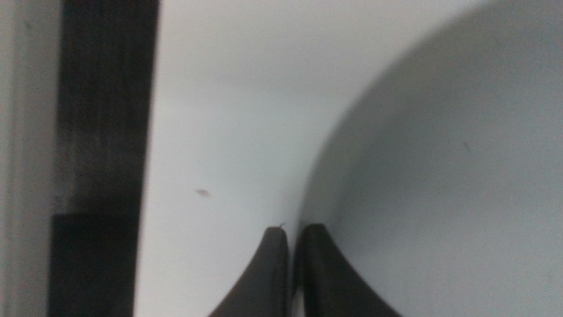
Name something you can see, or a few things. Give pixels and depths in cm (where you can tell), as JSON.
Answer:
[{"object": "dark strip", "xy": [105, 132]}, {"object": "grey bowl", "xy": [440, 176], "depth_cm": 13.2}]

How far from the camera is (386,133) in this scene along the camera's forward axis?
0.427ft

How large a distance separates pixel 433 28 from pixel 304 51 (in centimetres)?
4.1

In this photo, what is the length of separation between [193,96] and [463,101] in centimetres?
8.8

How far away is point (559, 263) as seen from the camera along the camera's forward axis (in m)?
0.137

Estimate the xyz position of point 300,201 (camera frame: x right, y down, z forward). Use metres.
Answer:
(0.007, 0.015, 0.138)

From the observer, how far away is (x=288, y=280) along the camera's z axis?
0.117 meters

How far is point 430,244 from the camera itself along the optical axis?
0.135 metres

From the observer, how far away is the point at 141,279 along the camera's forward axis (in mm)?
143

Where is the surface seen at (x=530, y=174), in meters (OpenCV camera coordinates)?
(0.082, 0.005, 0.132)

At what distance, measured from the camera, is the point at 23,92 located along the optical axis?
5.56 inches

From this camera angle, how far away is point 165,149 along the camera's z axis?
136 millimetres

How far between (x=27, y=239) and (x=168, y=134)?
73 mm

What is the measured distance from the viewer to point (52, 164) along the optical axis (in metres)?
0.162

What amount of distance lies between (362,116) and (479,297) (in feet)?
0.245
